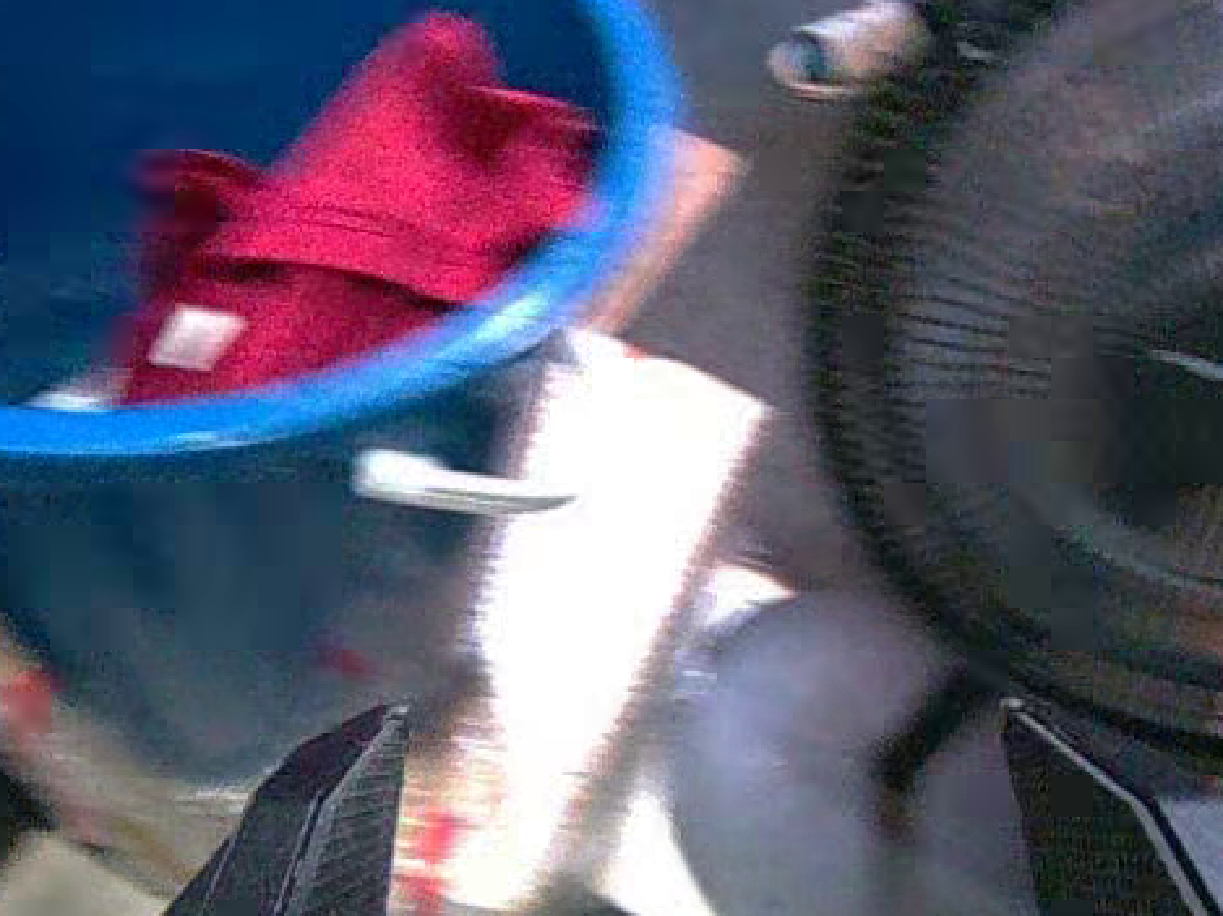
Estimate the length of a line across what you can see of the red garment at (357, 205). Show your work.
True span ≈ 17.5 cm
Edge pixels: (130, 322), (560, 102)
Apparent span = √((560 − 130)² + (322 − 102)²) = 483 px
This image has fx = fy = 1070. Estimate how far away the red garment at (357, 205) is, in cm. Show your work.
Depth = focal length × true span ÷ apparent span = 1070 × 17.5 ÷ 483 = 38.8 cm
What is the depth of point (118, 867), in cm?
74.7
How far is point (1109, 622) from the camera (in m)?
0.45
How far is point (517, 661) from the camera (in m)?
0.56
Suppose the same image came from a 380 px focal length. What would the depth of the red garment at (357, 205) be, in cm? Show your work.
Depth = focal length × true span ÷ apparent span = 380 × 17.5 ÷ 483 = 13.8 cm
